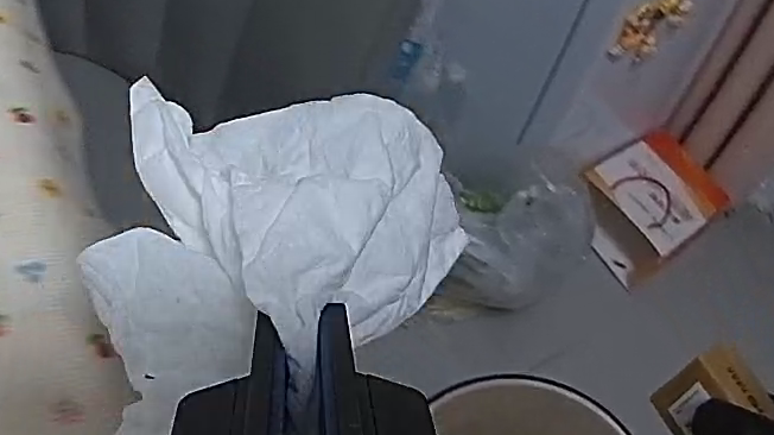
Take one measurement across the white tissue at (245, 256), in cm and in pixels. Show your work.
True span ≈ 8.3 cm
Edge pixels: (83, 278), (459, 229)
Apparent span = √((459 − 83)² + (278 − 229)²) = 379 px
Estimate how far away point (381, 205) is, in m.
0.136
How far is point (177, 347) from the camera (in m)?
0.134
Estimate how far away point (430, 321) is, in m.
1.052
